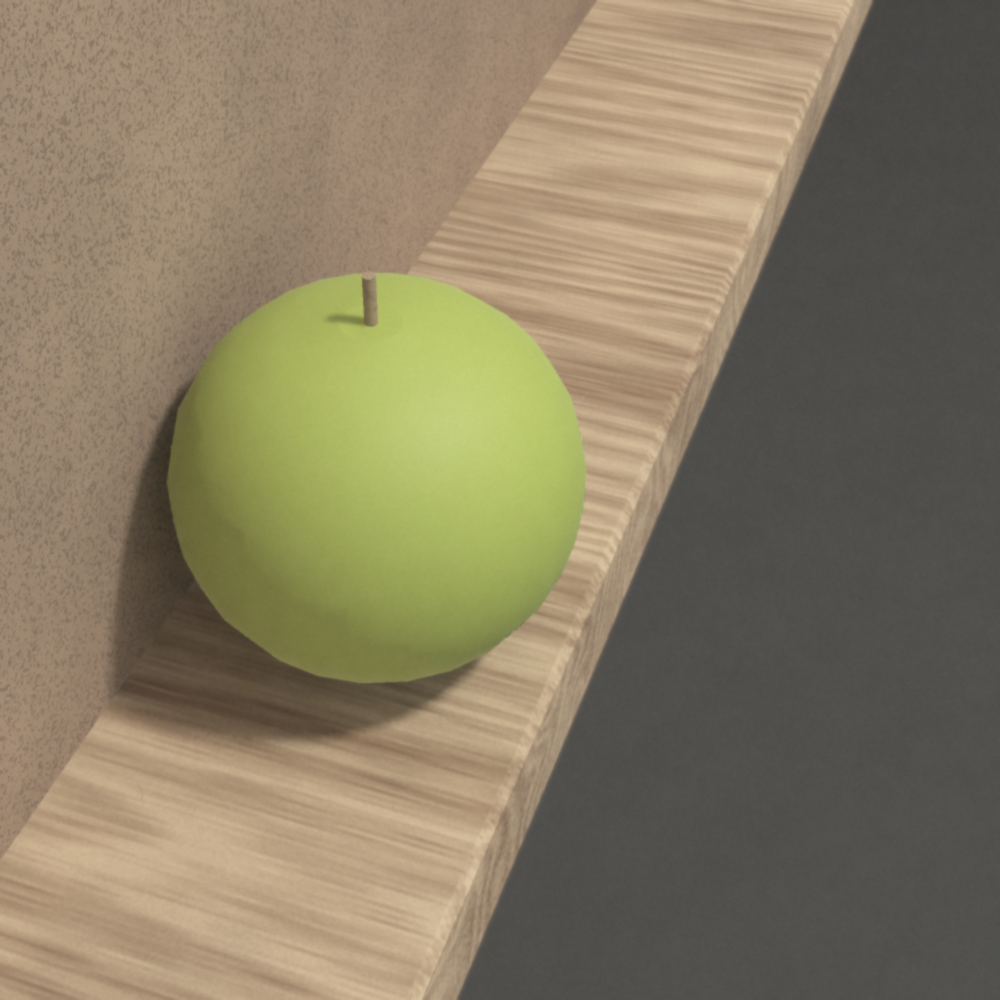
the spot at pixel (64, 412) depth: 29 cm
camera depth of the spot at pixel (269, 486): 29 cm
the spot at pixel (285, 493) camera distance: 29 cm
the spot at pixel (661, 580) camera range: 135 cm
range the spot at pixel (140, 85) to the spot at pixel (949, 327): 141 cm
closest to lens, the spot at pixel (949, 327) or the spot at pixel (140, 85): The spot at pixel (140, 85)
